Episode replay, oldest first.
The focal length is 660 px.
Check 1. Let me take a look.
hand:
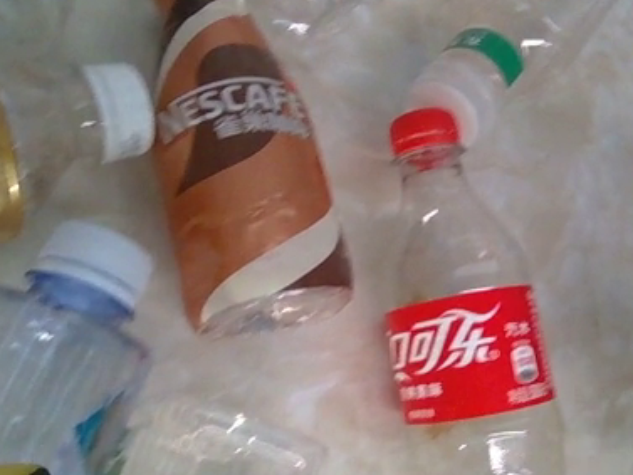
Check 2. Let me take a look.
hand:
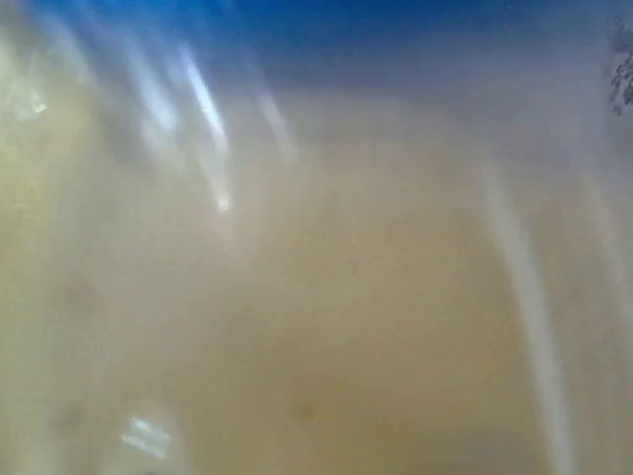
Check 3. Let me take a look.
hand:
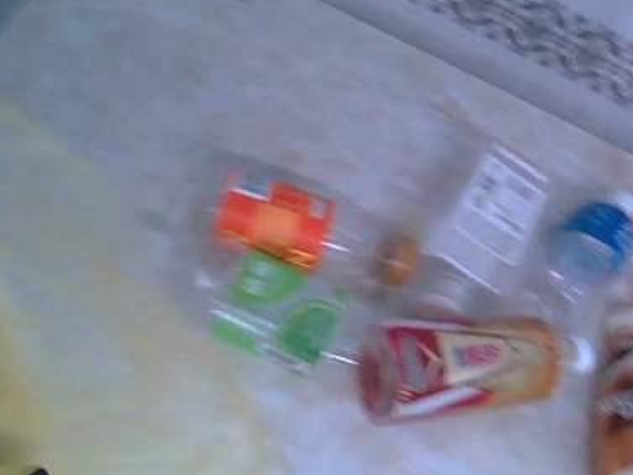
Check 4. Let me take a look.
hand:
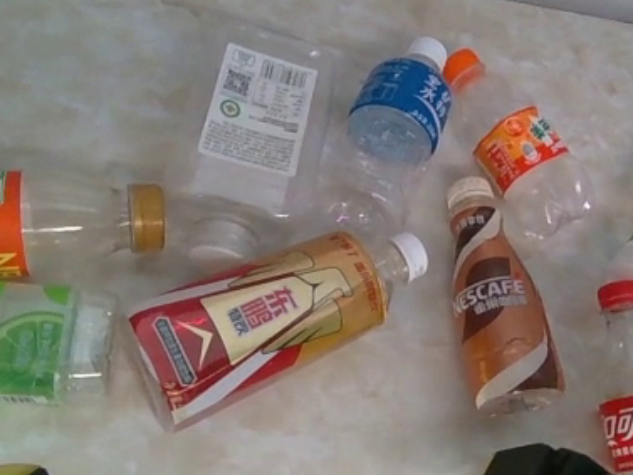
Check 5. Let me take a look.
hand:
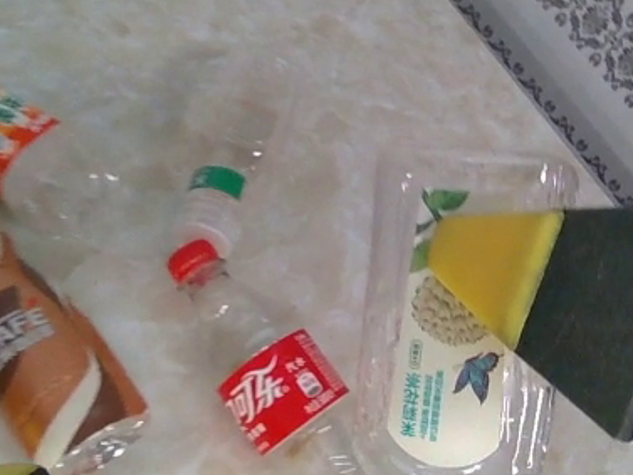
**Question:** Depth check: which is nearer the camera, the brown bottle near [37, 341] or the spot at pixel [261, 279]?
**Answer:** brown bottle near [37, 341]

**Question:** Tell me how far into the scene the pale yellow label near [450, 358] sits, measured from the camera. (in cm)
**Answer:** 18.1

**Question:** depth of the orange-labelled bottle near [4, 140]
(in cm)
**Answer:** 37.5

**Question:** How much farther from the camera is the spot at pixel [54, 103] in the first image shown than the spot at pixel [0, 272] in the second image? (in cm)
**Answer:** 3.5

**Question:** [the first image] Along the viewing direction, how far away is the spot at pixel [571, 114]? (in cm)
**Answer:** 38.9

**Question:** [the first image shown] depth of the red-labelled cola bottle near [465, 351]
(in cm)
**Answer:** 23.6

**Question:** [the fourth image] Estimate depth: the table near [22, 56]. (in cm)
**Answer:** 46.0

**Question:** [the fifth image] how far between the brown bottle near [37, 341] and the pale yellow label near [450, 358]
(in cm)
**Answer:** 22.2

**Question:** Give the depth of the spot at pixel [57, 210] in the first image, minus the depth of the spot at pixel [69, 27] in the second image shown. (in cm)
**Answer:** 6.8

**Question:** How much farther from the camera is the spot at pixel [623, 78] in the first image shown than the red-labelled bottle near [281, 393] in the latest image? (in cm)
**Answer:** 7.4

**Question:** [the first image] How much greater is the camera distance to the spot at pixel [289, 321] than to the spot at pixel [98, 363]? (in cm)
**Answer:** 4.0

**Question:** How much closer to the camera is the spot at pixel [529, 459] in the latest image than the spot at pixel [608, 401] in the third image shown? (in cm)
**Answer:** 31.0

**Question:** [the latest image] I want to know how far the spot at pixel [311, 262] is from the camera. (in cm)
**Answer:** 47.6

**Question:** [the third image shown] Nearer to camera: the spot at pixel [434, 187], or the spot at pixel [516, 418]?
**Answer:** spot at pixel [516, 418]

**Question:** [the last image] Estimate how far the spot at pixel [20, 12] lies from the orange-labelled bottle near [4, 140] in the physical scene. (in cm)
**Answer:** 16.9

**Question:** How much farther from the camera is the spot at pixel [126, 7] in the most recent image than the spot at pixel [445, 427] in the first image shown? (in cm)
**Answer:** 28.9

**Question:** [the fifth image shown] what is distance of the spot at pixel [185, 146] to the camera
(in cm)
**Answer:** 48.9

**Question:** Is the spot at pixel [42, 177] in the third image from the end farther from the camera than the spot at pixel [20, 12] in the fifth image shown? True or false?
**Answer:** False

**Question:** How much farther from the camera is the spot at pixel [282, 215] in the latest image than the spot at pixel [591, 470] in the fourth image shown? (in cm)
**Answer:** 18.9

